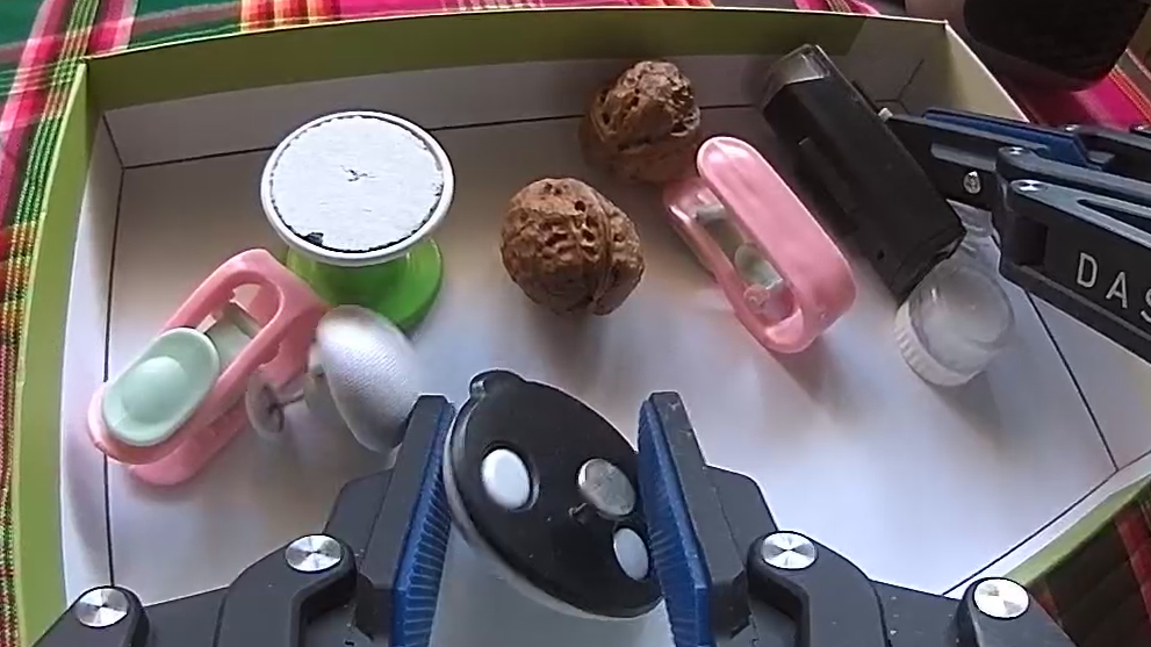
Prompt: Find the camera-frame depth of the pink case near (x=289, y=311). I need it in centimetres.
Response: 11.7

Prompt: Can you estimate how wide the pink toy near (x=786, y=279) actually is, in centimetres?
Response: 2.5

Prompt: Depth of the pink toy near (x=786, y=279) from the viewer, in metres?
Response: 0.139

